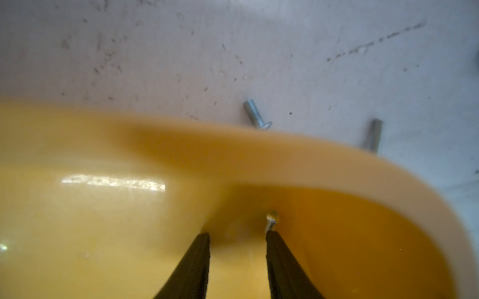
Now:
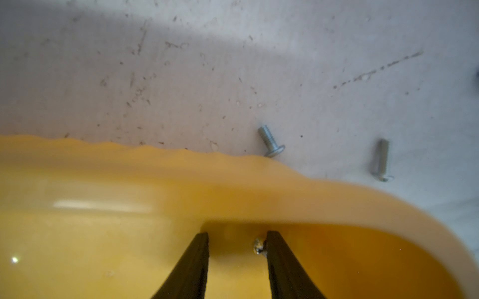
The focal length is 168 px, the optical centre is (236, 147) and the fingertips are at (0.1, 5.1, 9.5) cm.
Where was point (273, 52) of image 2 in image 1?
[261, 15]
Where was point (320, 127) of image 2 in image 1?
[310, 103]
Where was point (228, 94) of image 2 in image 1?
[210, 63]
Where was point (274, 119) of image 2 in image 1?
[261, 93]
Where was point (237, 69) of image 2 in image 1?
[220, 34]
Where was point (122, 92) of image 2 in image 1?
[88, 56]
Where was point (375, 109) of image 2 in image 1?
[370, 86]
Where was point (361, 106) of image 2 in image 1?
[356, 82]
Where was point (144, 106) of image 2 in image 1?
[114, 73]
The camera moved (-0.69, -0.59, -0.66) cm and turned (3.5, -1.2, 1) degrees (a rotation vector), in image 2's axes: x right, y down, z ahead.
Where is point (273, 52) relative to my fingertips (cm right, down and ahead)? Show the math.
Same point in image 1: (261, 15)
Lens distortion: small
Without the rotation = (261, 15) rotated by (-3.5, 1.2, -1) degrees = (261, 30)
Parallax in y = 30 - 52 = -22 px
Pixels from centre = 30 - 147 = -117 px
Depth = (focal length * move down - pixels from centre * move ahead) / parallax = (168 * (-0.59) - (-117) * (-0.66)) / (-22) = (-99.12 - 77.22) / (-22) = -176.34 / (-22) = 8.0 cm
Right of the camera: about 1.7 cm
Down from the camera: about -4.2 cm
From the fingertips = (right, down, depth) - fingertips = (1.7, -4.2, 8.0) - (0.1, 5.1, 9.5) = (1.6, -9.3, -1.5) cm
Between the fingers? no
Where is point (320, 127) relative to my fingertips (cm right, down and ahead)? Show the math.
Same point in image 1: (310, 103)
Lens distortion: small, but non-square pixels can throw off triangulation
Depth by eye: about 9.6 cm
Right of the camera = (x - centre x) * depth / focal length = (320 - 236) * 9.6 / 168 = 4.8 cm
Down from the camera = (y - centre y) * depth / focal length = (127 - 147) * 9.6 / 168 = -1.1 cm
From the fingertips = (right, down, depth) - fingertips = (4.8, -1.1, 9.6) - (0.1, 5.1, 9.5) = (4.7, -6.2, 0.1) cm
Between the fingers? no
